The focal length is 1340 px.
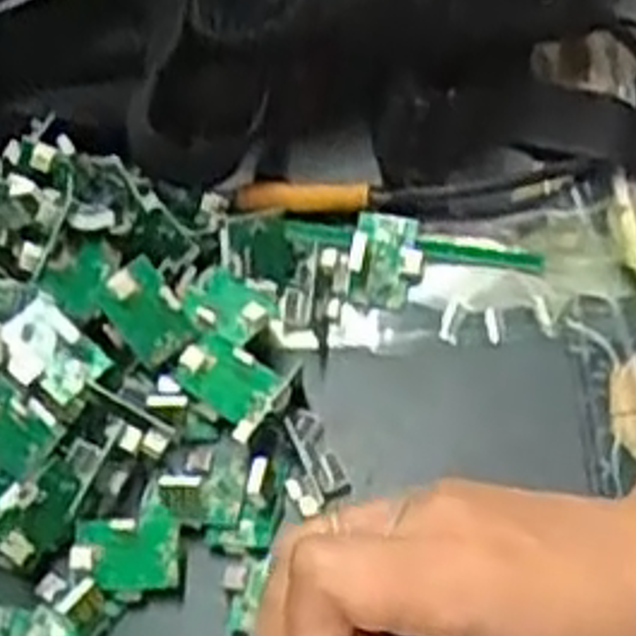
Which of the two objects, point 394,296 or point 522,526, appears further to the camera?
point 394,296

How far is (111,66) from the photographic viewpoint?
0.46m

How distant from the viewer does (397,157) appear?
45.6 cm

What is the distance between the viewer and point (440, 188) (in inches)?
17.70

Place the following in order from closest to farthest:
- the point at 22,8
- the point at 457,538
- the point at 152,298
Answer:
the point at 457,538 → the point at 152,298 → the point at 22,8

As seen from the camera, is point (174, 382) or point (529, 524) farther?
point (174, 382)

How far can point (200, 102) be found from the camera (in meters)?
0.46

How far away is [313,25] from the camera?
0.45 m

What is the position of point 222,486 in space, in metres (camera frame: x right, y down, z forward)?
(-0.029, 0.050, 0.406)

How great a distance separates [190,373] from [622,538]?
147 millimetres

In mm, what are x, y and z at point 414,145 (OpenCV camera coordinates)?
(32, -58, 450)

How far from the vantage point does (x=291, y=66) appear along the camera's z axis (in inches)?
17.80

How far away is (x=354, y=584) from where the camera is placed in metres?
0.31

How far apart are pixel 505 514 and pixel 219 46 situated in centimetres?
20.0

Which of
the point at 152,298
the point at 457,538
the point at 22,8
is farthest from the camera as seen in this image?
the point at 22,8

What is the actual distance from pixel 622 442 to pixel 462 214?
0.09 metres

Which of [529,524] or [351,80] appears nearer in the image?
[529,524]

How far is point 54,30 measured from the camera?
46.5 cm

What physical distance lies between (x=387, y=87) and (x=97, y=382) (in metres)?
0.13

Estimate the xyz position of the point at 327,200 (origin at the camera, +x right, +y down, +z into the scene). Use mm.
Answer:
(3, -39, 452)

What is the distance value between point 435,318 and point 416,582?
135mm

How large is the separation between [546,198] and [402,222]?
52 mm

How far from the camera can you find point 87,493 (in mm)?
398
